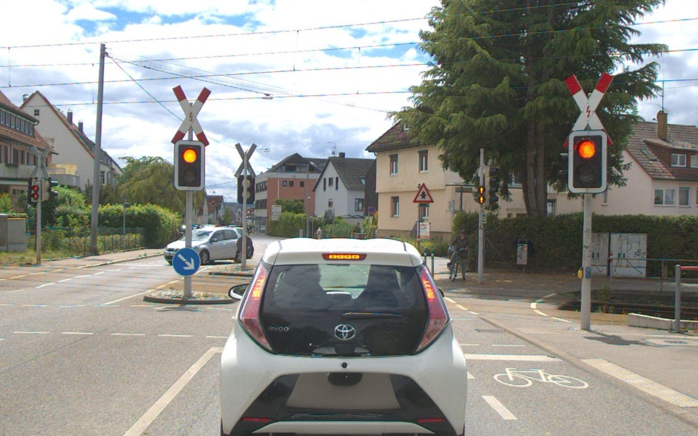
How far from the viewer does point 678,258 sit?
22.7 metres

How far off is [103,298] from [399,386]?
14.7 metres

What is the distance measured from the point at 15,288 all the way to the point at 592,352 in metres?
15.5

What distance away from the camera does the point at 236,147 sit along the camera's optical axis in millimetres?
29705

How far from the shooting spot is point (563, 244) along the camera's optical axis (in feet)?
91.1

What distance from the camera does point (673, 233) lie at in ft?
85.9

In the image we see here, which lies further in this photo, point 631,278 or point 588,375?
point 631,278

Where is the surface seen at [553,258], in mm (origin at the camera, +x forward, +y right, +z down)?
(27824, 7037, 1326)

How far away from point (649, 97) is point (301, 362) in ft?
80.8

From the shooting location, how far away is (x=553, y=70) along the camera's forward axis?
2604 centimetres

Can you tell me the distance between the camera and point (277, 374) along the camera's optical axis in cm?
495

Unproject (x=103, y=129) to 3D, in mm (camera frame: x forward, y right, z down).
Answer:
(40199, -12244, -4232)

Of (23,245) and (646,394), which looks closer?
(646,394)

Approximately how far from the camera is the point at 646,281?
25.2 m

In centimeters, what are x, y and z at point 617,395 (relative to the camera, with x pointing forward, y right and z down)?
(789, 263, 166)

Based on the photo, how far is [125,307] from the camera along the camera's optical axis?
1566cm

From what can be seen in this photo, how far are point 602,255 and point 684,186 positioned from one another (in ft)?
122

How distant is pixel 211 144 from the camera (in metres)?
17.5

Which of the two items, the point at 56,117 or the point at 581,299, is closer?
the point at 581,299

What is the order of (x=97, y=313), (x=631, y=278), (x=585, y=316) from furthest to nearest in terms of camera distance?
1. (x=631, y=278)
2. (x=585, y=316)
3. (x=97, y=313)

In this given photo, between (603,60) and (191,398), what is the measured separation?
2391 centimetres

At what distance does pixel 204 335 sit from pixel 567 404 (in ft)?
20.3

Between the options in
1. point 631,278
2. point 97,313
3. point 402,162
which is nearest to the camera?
point 97,313
